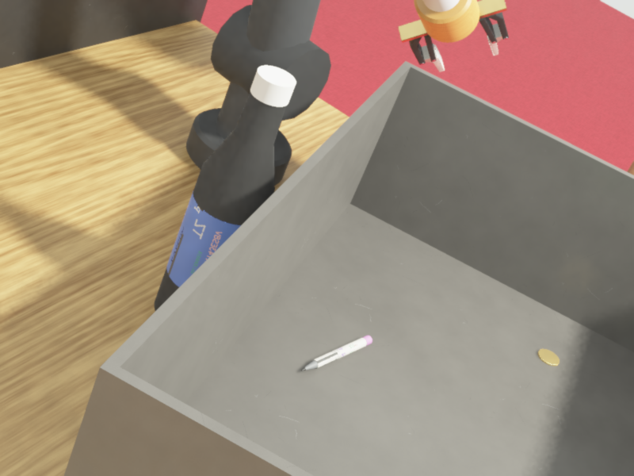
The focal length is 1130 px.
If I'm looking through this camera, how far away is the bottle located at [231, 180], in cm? 85.1 cm or so.
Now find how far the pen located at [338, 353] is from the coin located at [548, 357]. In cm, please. It's about 23.8 cm.
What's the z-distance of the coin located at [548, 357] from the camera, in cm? Close to 108.0 cm.
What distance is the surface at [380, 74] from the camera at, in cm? Roughly 361.1 cm.
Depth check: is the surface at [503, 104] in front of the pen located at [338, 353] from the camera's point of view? No.
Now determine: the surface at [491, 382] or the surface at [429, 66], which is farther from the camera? My answer is the surface at [429, 66].
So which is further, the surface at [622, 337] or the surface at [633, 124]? The surface at [633, 124], I'd say.
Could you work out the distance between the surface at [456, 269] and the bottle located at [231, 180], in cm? Straight line: 37.9 cm.
